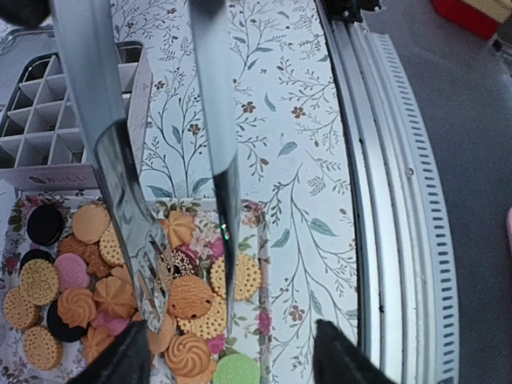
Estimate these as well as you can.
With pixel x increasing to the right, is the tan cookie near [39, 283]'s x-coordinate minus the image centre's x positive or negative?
Negative

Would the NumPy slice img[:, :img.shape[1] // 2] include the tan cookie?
Yes

